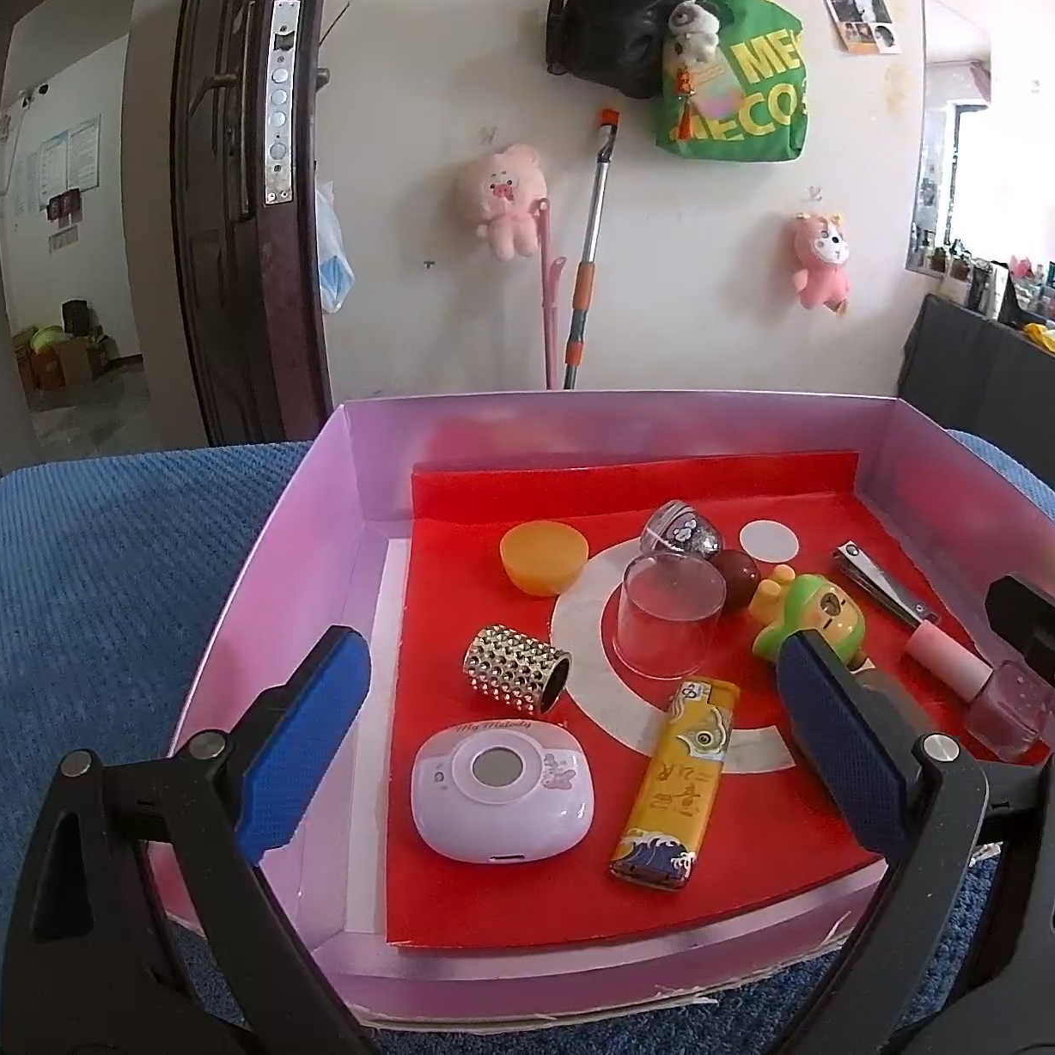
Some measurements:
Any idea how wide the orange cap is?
0.037 m.
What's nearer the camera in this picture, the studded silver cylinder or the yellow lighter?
The yellow lighter.
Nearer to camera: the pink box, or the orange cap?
The pink box.
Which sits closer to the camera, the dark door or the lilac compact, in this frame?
The lilac compact.
